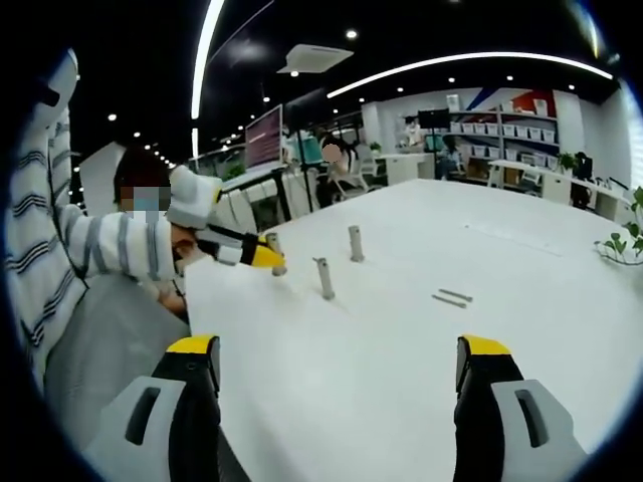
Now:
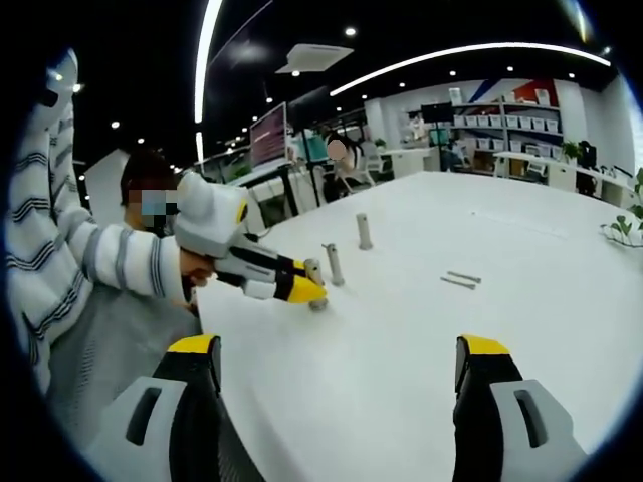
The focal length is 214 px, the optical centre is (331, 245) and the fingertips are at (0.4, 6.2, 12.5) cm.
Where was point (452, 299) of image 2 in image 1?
[444, 318]
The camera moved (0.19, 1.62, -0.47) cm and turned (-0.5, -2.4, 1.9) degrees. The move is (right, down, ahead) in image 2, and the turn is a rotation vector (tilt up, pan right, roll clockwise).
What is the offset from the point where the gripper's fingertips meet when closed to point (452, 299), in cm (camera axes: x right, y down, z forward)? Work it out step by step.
Match in image 1: (444, 318)
Lens distortion: too large to triangulate
Depth ≈ 22.7 cm
Right of the camera ≈ 14.9 cm
Down from the camera ≈ 6.6 cm
From the fingertips = (right, down, depth) − fingertips = (14.9, 6.6, 22.7) − (0.4, 6.2, 12.5) = (14.5, 0.4, 10.2) cm
Between the fingers? no
